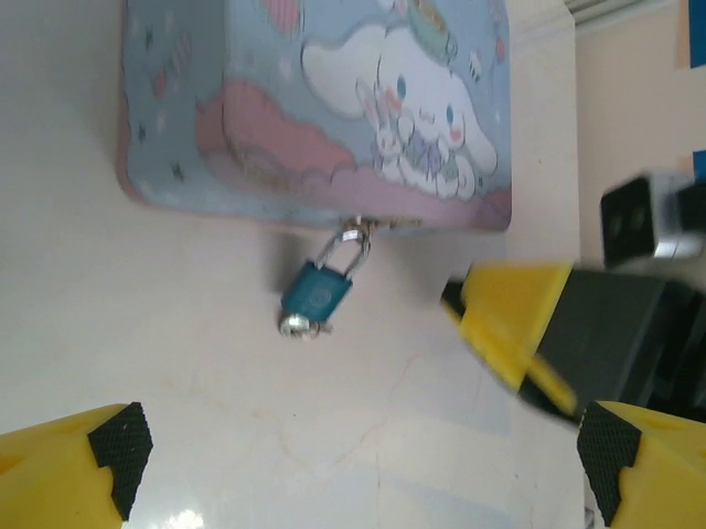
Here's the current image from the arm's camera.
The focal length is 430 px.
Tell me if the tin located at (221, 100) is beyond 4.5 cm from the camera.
yes

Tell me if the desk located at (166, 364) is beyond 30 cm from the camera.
no

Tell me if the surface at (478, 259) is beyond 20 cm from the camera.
yes

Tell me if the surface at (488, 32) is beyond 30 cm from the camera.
no

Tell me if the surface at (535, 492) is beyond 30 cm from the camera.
yes

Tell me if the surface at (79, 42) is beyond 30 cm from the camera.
no

